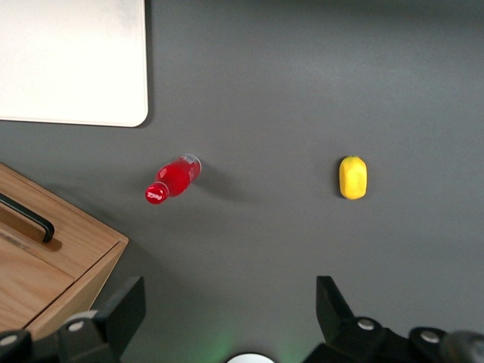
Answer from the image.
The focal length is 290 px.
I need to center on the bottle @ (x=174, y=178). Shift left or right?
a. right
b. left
b
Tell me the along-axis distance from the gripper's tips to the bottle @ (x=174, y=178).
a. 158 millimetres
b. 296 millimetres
b
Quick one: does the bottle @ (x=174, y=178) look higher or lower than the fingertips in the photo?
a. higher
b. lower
a
